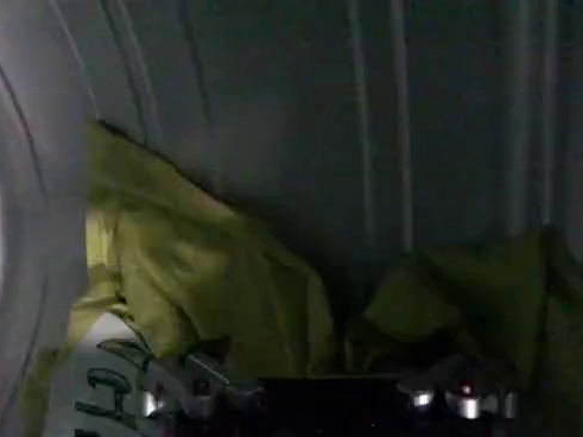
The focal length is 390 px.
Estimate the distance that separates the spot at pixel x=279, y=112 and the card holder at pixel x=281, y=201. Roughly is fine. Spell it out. Not visible.
Point to the ribbed drum wall. x=450, y=131
